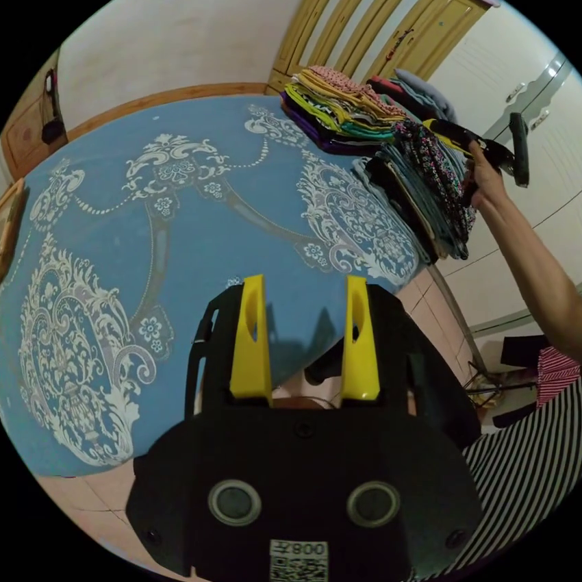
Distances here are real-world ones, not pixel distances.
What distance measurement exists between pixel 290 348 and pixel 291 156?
0.590 metres

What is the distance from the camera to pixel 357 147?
0.610 metres

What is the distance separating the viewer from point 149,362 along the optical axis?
27.2cm

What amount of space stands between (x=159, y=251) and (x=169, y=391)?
0.873ft

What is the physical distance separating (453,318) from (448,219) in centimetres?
163.1

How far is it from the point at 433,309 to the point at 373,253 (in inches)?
55.52

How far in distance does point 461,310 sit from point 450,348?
0.388 meters

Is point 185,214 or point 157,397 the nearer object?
point 157,397

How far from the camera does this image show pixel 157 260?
13.10 inches

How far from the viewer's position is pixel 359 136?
0.538 metres

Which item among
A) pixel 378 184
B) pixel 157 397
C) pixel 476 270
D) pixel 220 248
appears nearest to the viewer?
pixel 157 397

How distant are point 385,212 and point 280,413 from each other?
68.2 cm

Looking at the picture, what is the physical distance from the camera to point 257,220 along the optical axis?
42.3 centimetres

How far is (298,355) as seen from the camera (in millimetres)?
353

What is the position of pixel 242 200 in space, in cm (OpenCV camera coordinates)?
(-12.2, -22.1, 43.3)

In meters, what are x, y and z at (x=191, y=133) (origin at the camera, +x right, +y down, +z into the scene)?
(-0.354, -0.526, 0.470)

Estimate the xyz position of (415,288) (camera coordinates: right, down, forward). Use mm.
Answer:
(1045, -12, 1395)

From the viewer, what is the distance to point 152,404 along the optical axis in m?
0.249

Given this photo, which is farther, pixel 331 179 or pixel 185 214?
pixel 331 179

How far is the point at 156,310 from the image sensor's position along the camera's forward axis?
305mm

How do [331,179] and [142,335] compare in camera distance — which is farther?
[331,179]

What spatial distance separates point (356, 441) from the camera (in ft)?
0.145

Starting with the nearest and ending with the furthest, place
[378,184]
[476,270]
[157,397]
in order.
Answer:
[157,397] → [378,184] → [476,270]
